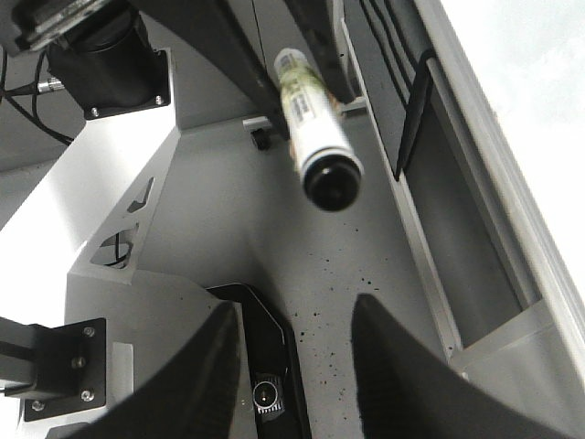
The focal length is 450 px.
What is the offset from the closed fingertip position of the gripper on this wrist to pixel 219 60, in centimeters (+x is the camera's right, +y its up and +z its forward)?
(-2.6, 8.2, 3.3)

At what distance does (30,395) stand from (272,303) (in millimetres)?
819

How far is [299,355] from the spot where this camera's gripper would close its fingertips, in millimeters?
996

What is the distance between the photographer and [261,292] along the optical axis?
3.757 feet

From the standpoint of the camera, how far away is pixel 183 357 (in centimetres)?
8.4

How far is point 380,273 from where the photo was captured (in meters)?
1.126

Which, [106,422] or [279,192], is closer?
[106,422]

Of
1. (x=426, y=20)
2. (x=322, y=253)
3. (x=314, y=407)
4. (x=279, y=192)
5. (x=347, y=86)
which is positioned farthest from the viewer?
(x=279, y=192)

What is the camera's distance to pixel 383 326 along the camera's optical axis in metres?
0.095

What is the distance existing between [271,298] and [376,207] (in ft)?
1.210

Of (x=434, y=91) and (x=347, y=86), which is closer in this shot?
(x=347, y=86)

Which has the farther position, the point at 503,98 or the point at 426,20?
the point at 426,20

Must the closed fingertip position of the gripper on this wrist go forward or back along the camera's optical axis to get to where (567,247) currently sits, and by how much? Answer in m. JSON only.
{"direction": "forward", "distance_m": 0.155}

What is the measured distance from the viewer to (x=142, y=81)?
460 mm

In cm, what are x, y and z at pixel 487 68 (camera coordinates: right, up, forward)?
(14.0, 10.3, 32.9)

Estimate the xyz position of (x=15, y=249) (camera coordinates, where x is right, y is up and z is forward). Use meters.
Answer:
(-0.314, -0.044, 0.506)

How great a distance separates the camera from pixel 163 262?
3.970 feet

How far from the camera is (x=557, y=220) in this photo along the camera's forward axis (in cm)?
27.9

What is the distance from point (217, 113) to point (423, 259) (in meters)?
0.843

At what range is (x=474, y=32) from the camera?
34.0 centimetres

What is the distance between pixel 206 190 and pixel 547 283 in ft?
3.620

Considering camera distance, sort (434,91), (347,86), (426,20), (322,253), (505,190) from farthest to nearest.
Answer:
1. (322,253)
2. (434,91)
3. (426,20)
4. (505,190)
5. (347,86)

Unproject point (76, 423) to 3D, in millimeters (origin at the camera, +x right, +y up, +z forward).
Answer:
(-187, -182, 384)

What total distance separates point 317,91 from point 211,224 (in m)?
1.131

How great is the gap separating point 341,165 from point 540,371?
1.280ft

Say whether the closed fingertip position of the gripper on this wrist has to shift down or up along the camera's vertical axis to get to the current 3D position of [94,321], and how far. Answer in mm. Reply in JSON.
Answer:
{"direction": "down", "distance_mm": 64}

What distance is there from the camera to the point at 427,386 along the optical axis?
0.073m
